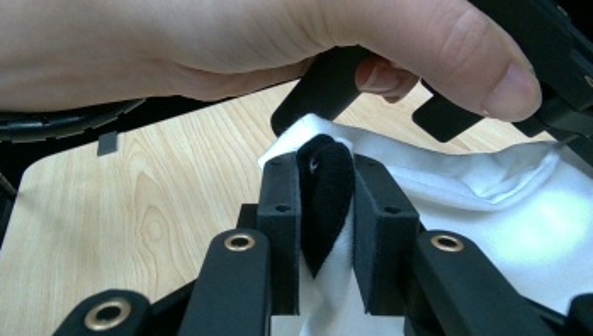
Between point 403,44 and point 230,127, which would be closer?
point 403,44

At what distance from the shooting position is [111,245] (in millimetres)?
294

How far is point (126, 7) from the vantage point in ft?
0.305

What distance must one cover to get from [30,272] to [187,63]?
0.273 m

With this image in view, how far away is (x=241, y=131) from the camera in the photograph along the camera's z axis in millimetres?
410

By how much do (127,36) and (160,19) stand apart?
12 millimetres

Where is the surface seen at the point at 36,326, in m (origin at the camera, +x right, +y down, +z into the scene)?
(-0.173, 0.106, 0.242)

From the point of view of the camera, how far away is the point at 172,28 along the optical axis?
94 mm

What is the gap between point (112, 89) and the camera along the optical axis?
115mm

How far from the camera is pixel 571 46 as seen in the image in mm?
98

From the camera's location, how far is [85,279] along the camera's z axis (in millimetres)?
270

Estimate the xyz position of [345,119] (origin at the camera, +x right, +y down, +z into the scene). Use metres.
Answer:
(0.054, -0.053, 0.404)

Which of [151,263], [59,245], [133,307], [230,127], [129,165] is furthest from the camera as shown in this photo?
[230,127]

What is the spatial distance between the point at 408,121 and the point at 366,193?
328 mm

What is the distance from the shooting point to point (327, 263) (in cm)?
8.6

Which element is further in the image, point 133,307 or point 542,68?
point 542,68

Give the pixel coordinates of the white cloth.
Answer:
[522,211]

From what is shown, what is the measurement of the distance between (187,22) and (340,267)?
0.234ft
